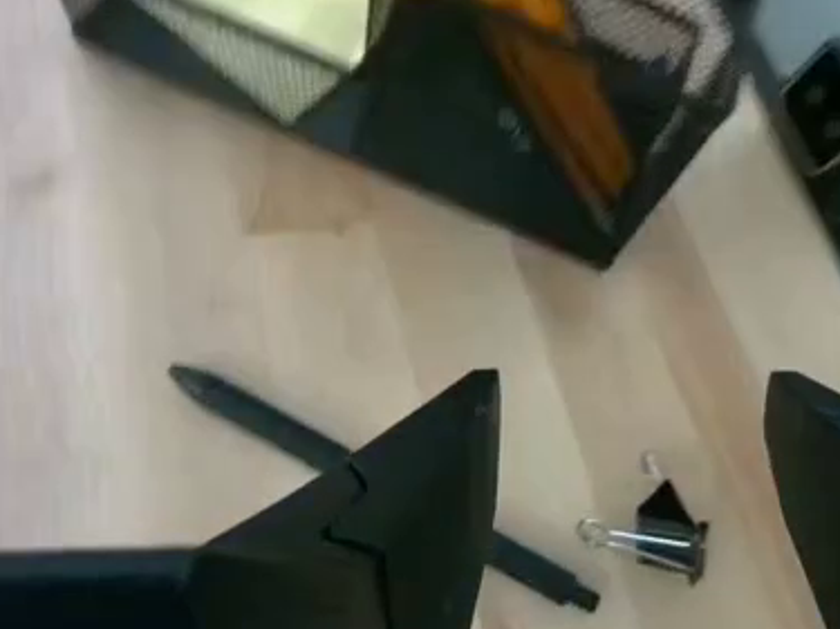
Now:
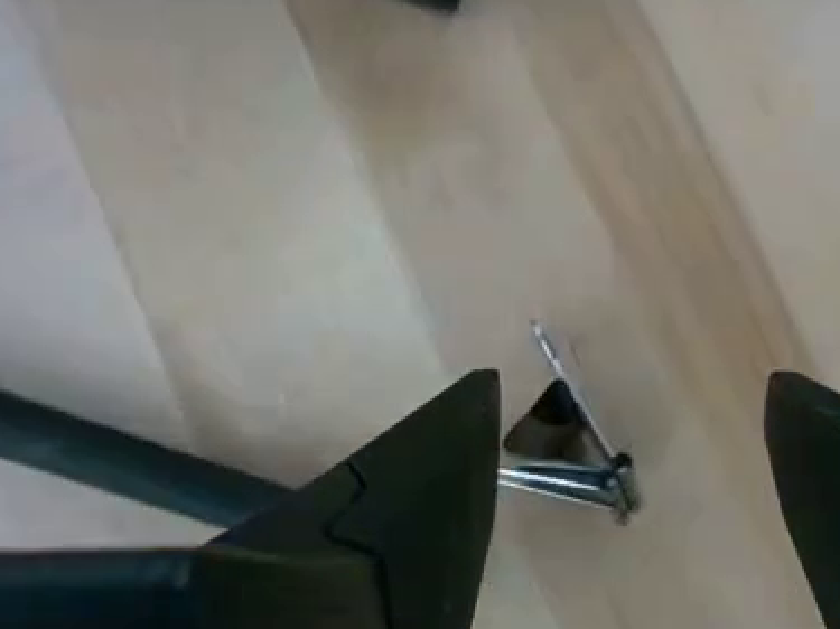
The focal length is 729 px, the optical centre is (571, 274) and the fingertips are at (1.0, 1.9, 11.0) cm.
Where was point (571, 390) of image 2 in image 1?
[672, 484]
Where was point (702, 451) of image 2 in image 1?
[744, 551]
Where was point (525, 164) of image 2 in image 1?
[639, 361]
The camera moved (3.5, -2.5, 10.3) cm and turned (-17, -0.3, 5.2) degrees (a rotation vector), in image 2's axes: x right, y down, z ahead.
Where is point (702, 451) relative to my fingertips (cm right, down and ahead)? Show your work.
Match in image 1: (744, 551)
Lens distortion: small
Corrected for the turn = (744, 551) rotated by (17, 0.3, -5.2) degrees = (751, 307)
Parallax in y = 307 - 451 = -144 px
Pixels from centre = 307 - 274 = 33 px
Depth = (focal length * move down - pixels from centre * move ahead) / parallax = (729 * (-2.5) - 33 * 10.3) / (-144) = (-1822.5 - 339.9) / (-144) = -2162.4 / (-144) = 15.0 cm
Right of the camera = (x - centre x) * depth / focal length = (702 - 571) * 15.0 / 729 = 2.7 cm
Down from the camera = (y - centre y) * depth / focal length = (451 - 274) * 15.0 / 729 = 3.6 cm
Offset = (right, down, depth) - fingertips = (2.7, 3.6, 15.0) - (1.0, 1.9, 11.0) = (1.7, 1.7, 4.0) cm
If I closed now, would that point be between the fingertips? no
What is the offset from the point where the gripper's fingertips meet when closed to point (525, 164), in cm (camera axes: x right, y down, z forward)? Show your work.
Match in image 1: (639, 361)
Lens distortion: small
Corrected for the turn = (639, 361) rotated by (17, 0.3, -5.2) degrees = (641, 136)
Parallax in x = 641 - 525 = 116 px
Pixels from centre = 641 - 571 = 70 px
Depth = (focal length * move right - pixels from centre * move ahead) / parallax = (729 * 3.5 - 70 * 10.3) / 116 = (2551.5 - 721) / 116 = 1830.5 / 116 = 15.8 cm
Right of the camera = (x - centre x) * depth / focal length = (525 - 571) * 15.8 / 729 = -1.0 cm
Down from the camera = (y - centre y) * depth / focal length = (164 - 274) * 15.8 / 729 = -2.4 cm
Offset = (right, down, depth) - fingertips = (-1.0, -2.4, 15.8) - (1.0, 1.9, 11.0) = (-2.0, -4.3, 4.8) cm
If I closed now, would that point be between the fingertips? no
